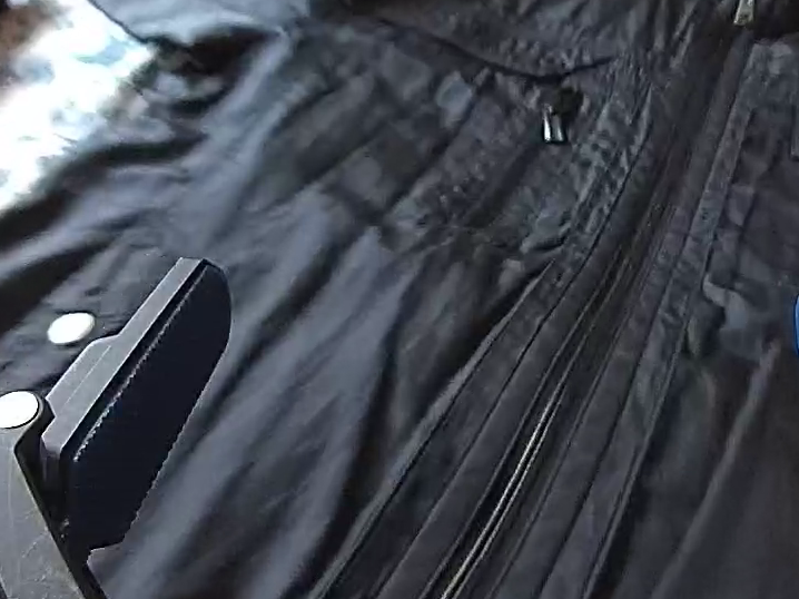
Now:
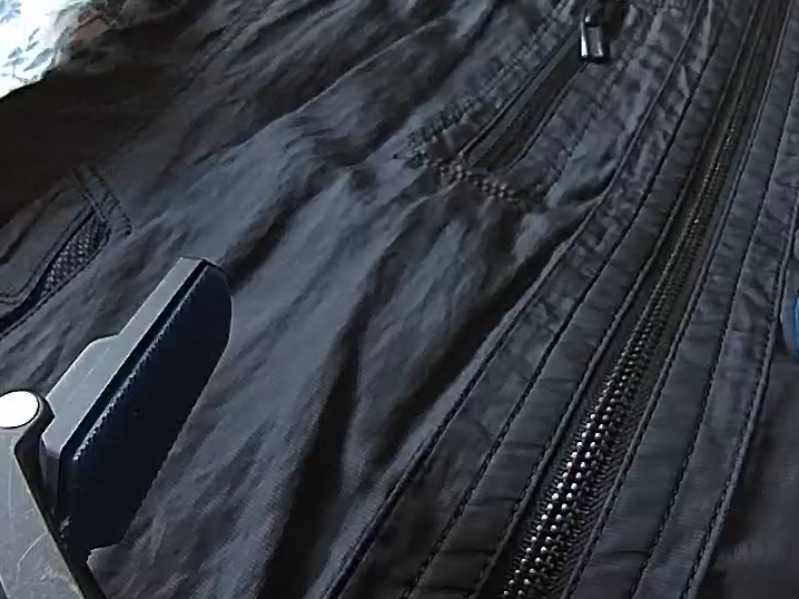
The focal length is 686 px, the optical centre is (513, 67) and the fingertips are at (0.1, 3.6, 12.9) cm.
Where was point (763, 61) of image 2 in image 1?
[689, 144]
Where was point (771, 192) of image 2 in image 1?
[688, 245]
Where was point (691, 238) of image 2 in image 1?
[625, 278]
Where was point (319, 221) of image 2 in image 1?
[358, 262]
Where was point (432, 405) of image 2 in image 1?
[438, 396]
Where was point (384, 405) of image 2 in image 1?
[415, 386]
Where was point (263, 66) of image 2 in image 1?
[295, 141]
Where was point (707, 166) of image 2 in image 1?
[639, 226]
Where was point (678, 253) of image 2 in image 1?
[615, 288]
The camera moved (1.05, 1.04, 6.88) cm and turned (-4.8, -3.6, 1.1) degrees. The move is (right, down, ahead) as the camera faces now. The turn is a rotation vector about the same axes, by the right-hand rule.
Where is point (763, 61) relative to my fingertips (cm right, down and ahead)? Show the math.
Same point in image 1: (689, 144)
Lens distortion: too large to triangulate
Estimated depth: about 24.0 cm
Right of the camera: about 9.2 cm
Down from the camera: about -0.2 cm
From the fingertips = (right, down, depth) - fingertips = (9.2, -0.2, 24.0) - (0.1, 3.6, 12.9) = (9.1, -3.8, 11.1) cm
Would the fingertips close on that exact spot? no
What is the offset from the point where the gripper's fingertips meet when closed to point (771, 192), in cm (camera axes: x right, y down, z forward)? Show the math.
Same point in image 1: (688, 245)
Lens distortion: too large to triangulate
Estimated depth: about 18.4 cm
Right of the camera: about 7.4 cm
Down from the camera: about 3.5 cm
From the fingertips = (right, down, depth) - fingertips = (7.4, 3.5, 18.4) - (0.1, 3.6, 12.9) = (7.3, -0.1, 5.5) cm
Would the fingertips close on that exact spot? no
